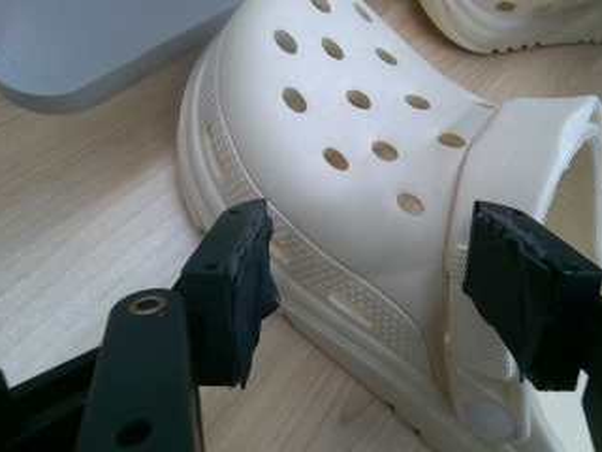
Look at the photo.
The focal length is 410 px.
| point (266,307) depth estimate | 10 centimetres |
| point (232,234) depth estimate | 9 centimetres |
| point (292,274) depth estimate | 15 centimetres |
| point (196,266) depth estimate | 7 centimetres |
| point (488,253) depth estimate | 9 centimetres |
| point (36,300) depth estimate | 15 centimetres |
